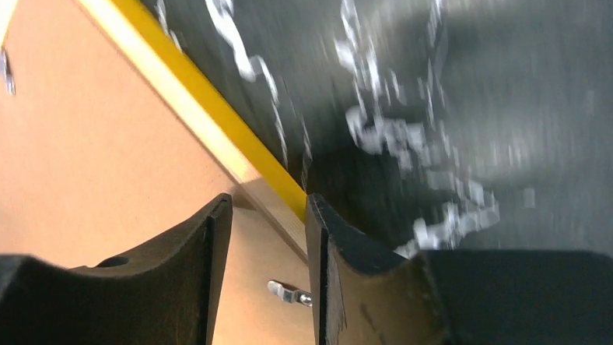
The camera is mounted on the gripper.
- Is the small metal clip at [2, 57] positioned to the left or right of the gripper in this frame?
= left
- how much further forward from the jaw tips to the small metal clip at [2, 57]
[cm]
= 9.6
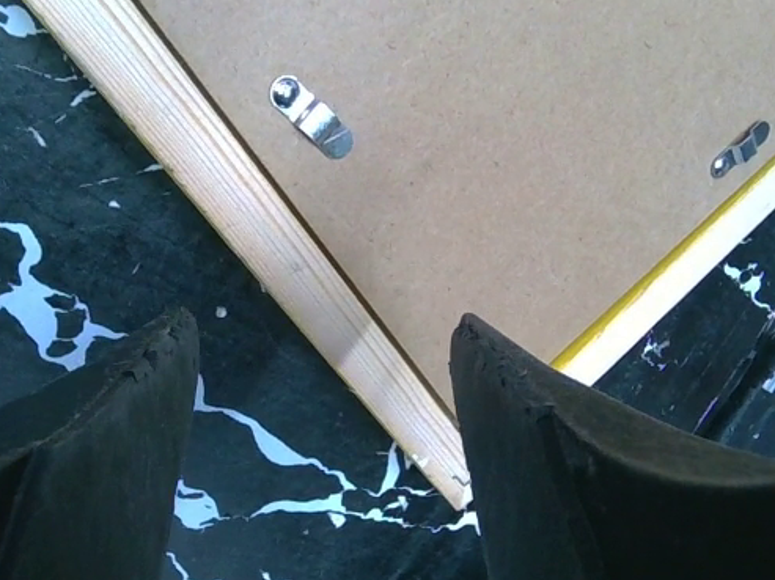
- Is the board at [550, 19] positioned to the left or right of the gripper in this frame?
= right
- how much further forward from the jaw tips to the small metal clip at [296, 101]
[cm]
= 3.9
